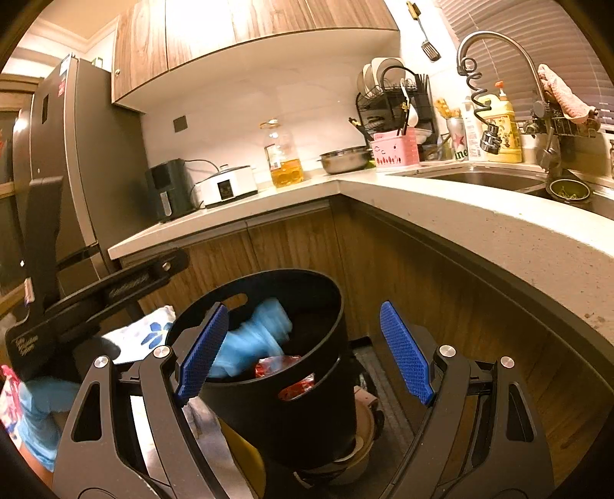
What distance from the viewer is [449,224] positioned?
8.51 inches

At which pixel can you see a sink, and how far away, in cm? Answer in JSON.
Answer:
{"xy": [480, 178], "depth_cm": 57.2}

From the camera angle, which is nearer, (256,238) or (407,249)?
(407,249)

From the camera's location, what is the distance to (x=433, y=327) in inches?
13.54

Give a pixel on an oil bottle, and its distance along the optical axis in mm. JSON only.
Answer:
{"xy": [284, 161], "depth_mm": 1042}

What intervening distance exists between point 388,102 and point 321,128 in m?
0.470

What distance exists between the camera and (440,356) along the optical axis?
0.068 m

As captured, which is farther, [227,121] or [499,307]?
[227,121]

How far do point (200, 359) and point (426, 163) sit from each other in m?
0.911

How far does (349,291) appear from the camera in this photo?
2.908ft

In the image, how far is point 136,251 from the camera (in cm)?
75.6

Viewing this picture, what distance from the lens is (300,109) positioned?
3.855 ft

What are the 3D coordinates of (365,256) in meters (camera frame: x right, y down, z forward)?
(0.202, 0.038, 0.748)

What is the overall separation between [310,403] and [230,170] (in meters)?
0.973

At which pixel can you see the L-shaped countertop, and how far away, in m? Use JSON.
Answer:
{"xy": [461, 214], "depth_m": 0.191}

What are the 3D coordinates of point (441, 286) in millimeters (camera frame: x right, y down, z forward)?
(207, 63, 307)

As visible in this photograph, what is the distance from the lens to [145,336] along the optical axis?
384 mm

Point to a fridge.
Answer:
[76, 172]

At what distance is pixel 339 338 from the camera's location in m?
0.209

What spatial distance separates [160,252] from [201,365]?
2.853 ft
